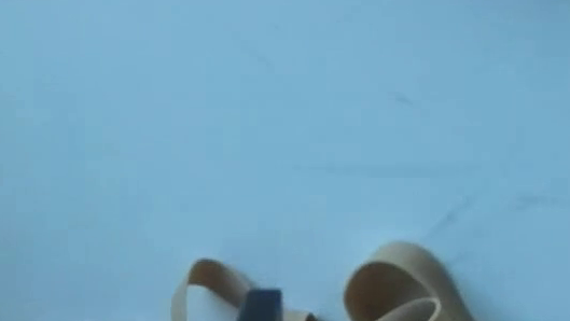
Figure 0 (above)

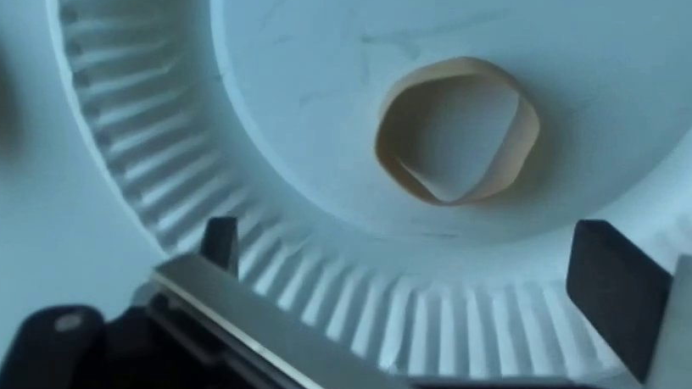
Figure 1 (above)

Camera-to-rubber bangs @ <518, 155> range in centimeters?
around 18.2 cm
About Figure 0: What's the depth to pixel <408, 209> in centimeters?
around 20.3 cm
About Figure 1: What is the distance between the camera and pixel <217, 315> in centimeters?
around 10.6 cm
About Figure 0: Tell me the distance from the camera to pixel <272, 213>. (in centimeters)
around 22.6 cm
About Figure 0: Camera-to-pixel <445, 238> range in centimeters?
around 20.0 cm
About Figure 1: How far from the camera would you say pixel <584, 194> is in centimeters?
around 19.0 cm
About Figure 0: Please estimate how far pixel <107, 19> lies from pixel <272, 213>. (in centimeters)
around 7.4 cm
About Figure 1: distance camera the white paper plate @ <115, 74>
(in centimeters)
around 17.6 cm
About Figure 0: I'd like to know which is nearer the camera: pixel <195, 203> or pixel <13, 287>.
pixel <195, 203>
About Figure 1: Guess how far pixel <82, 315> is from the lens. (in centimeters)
around 10.3 cm
